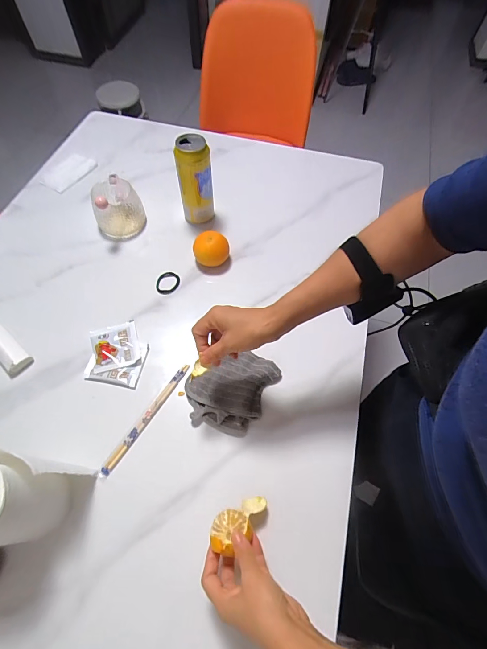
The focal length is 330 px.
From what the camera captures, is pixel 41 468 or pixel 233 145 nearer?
pixel 41 468

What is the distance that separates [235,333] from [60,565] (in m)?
0.37

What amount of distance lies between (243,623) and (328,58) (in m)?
2.67

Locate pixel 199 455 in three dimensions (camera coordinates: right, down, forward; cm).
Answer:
(-6.6, 19.4, 49.2)

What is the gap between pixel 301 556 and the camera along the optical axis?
426 millimetres

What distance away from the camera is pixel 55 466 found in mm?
478

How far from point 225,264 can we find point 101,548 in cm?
49.3

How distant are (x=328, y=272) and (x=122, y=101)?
93.54 inches

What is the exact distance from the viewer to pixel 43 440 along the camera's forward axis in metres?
0.50

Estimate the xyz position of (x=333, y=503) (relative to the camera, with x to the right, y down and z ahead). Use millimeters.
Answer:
(126, 250, 463)

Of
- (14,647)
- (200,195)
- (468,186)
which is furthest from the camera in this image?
(200,195)

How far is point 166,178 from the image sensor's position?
778mm

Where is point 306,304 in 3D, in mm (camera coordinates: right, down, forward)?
(71, -23, 376)

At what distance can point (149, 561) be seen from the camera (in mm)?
430

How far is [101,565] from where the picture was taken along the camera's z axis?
1.387 ft

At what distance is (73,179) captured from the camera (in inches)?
30.72

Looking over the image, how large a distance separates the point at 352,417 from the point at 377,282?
243 mm

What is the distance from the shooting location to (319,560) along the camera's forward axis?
0.42 meters

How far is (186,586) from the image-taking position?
419mm

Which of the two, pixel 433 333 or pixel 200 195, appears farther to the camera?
pixel 200 195

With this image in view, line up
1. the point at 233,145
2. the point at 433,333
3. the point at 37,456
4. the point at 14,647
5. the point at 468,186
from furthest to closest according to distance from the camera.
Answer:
the point at 233,145 → the point at 37,456 → the point at 14,647 → the point at 433,333 → the point at 468,186

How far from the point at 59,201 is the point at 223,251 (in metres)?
0.41

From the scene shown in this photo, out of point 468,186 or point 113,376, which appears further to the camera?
point 113,376
